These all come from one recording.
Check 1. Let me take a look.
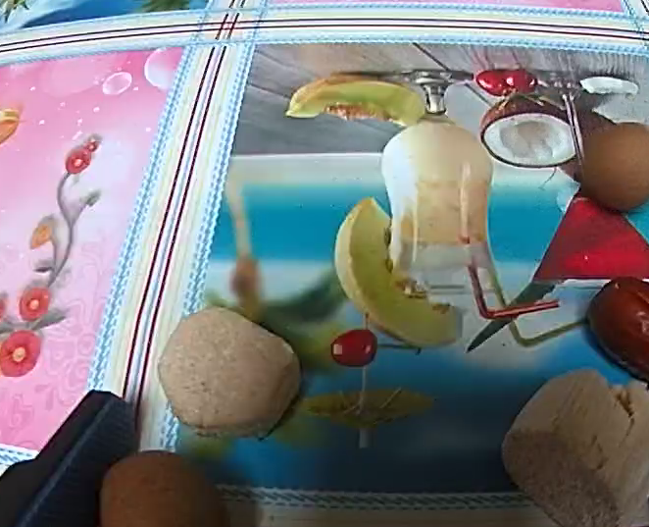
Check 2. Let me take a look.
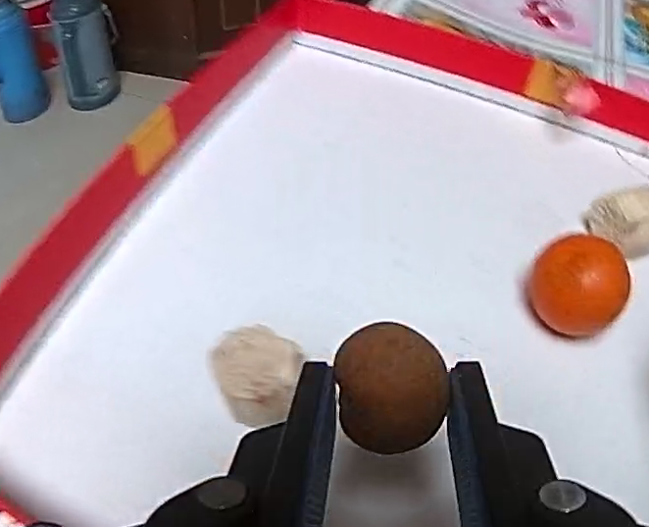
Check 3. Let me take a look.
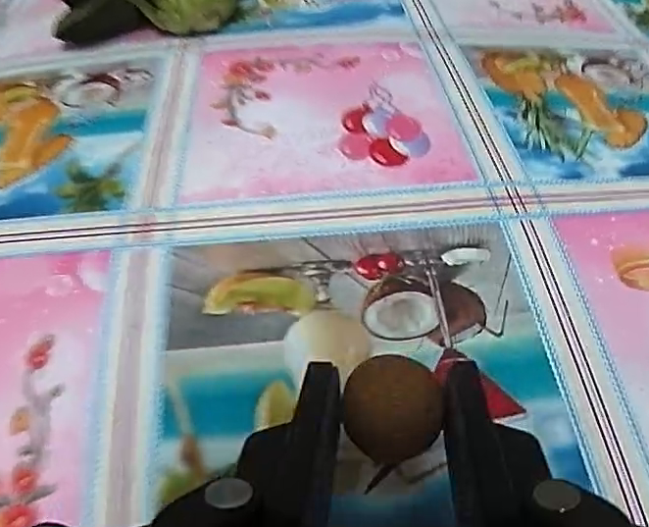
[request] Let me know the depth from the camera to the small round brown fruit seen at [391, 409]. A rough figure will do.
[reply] In this image, the depth of the small round brown fruit seen at [391, 409] is roughly 4 in.
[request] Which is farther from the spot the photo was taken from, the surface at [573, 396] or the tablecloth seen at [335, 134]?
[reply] Of the surface at [573, 396] and the tablecloth seen at [335, 134], the more remote from the camera is the tablecloth seen at [335, 134].
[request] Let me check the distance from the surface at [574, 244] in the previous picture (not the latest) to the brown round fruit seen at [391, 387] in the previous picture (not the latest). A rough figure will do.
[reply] The direct distance between the surface at [574, 244] in the previous picture (not the latest) and the brown round fruit seen at [391, 387] in the previous picture (not the latest) works out to 4 in.
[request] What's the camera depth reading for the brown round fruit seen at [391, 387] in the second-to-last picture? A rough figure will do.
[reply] The scene depth at the brown round fruit seen at [391, 387] in the second-to-last picture is 4 in.
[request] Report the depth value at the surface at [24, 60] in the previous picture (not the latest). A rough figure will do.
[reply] The range from the camera to the surface at [24, 60] in the previous picture (not the latest) is 53 in.
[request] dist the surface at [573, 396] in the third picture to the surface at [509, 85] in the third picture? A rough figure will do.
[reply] As the crow flies, the surface at [573, 396] in the third picture to the surface at [509, 85] in the third picture is 7 in.
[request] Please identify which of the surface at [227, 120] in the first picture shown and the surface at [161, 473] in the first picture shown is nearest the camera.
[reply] In the comparison between the surface at [227, 120] in the first picture shown and the surface at [161, 473] in the first picture shown, the closer to the camera is the surface at [161, 473] in the first picture shown.
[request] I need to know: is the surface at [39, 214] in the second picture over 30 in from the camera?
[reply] Yep.
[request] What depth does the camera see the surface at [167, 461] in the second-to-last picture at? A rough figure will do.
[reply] The surface at [167, 461] in the second-to-last picture lies at roughly 6 in from the camera.
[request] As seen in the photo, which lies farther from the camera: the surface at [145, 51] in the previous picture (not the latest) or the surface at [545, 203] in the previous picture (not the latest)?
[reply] Comparing the surface at [545, 203] in the previous picture (not the latest) and the surface at [145, 51] in the previous picture (not the latest), the more distant object is the surface at [145, 51] in the previous picture (not the latest).
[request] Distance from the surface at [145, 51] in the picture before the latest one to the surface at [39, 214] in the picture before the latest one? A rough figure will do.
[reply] The distance of the surface at [39, 214] in the picture before the latest one from the surface at [145, 51] in the picture before the latest one is about 22 in.
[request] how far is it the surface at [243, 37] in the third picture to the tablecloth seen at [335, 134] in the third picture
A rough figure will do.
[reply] As the crow flies, the surface at [243, 37] in the third picture to the tablecloth seen at [335, 134] in the third picture is 4 in.
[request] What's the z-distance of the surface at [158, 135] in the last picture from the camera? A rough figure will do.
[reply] The camera is separated from the surface at [158, 135] in the last picture by 10 in.
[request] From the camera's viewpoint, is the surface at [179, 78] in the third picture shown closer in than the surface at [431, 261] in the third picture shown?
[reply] Nope.
